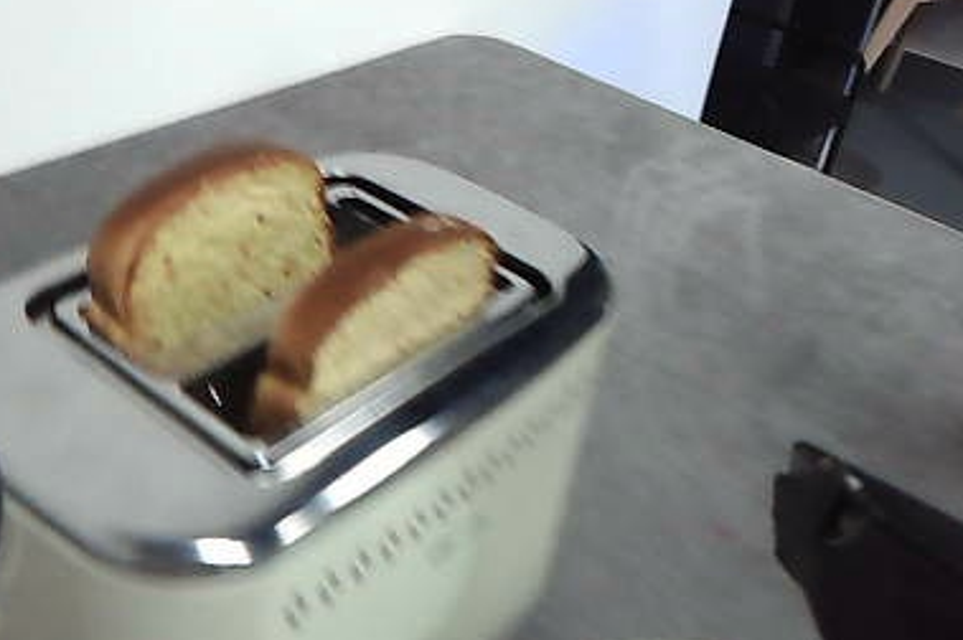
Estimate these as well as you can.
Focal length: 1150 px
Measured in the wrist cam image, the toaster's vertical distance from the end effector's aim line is 14.1 cm down.
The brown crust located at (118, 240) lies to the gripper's left.
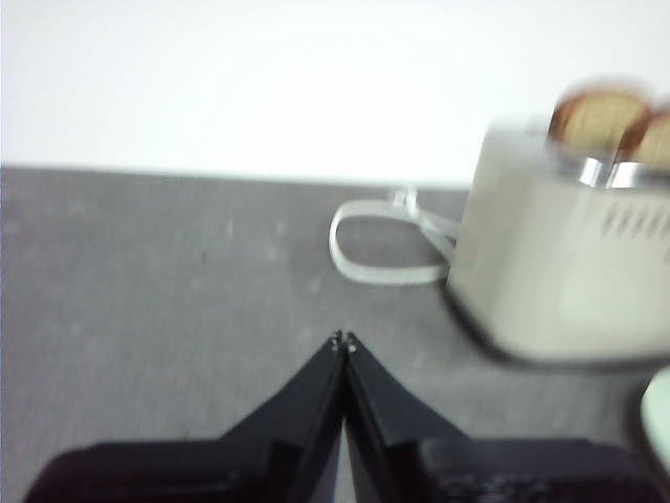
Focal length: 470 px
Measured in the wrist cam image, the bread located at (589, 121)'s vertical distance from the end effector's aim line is 3.2 cm up.
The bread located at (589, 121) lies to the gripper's right.
